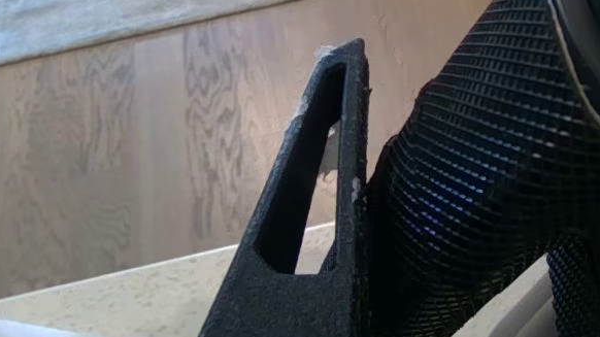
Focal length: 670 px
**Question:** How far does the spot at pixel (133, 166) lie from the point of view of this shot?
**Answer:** 1.60 m

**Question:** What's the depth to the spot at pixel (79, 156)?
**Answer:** 1.64 m

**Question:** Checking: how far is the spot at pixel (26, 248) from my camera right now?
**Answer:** 1.54 m

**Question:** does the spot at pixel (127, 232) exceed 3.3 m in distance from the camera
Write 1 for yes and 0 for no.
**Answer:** 0

